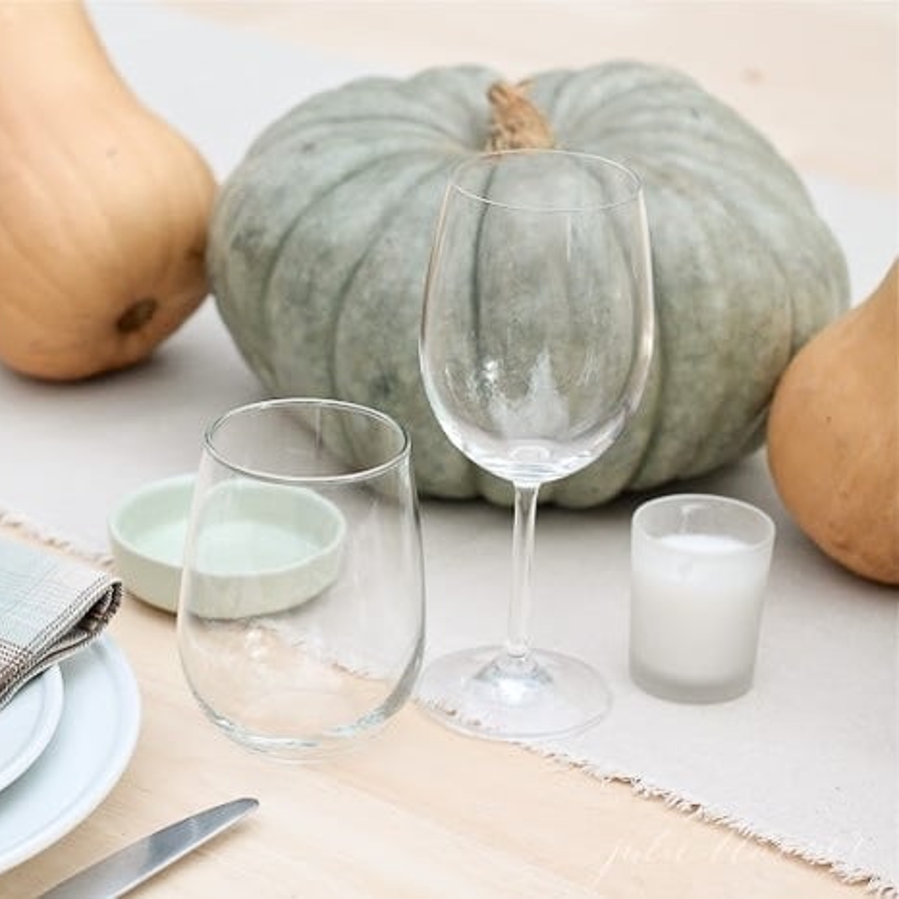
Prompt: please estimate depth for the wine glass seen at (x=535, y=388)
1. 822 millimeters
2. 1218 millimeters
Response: 2. 1218 millimeters

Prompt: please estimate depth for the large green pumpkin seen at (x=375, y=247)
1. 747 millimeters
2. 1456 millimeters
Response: 2. 1456 millimeters

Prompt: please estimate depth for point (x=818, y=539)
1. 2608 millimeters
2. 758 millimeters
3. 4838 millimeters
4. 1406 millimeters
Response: 4. 1406 millimeters

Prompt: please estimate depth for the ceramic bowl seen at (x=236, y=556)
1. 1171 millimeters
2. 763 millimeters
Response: 1. 1171 millimeters

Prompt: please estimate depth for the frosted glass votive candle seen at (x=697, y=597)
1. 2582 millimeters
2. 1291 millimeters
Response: 2. 1291 millimeters

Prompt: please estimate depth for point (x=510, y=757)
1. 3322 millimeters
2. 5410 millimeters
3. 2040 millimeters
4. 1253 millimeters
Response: 4. 1253 millimeters

